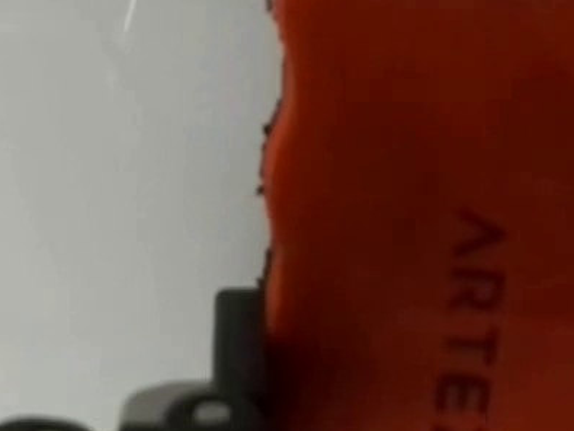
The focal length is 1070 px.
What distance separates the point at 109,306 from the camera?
0.18 m

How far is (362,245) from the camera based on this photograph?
0.460 ft

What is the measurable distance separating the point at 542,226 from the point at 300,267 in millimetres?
32

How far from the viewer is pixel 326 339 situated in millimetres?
143

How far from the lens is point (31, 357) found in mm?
186

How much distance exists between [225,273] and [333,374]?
39 mm

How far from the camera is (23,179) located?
176 mm

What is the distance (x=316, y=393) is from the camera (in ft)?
0.48

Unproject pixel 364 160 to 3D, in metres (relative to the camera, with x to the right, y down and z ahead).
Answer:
(0.010, -0.007, 0.138)

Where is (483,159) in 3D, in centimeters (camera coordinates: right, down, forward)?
(2.5, -0.7, 13.7)

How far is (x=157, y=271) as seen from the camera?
0.18 m

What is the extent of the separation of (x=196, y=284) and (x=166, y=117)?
0.03m

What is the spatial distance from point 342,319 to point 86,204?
5.5cm

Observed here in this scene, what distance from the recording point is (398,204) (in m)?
0.14

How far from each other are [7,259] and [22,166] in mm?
17

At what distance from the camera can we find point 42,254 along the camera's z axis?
0.18m

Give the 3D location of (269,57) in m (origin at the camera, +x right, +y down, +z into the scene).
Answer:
(-0.003, -0.024, 0.166)
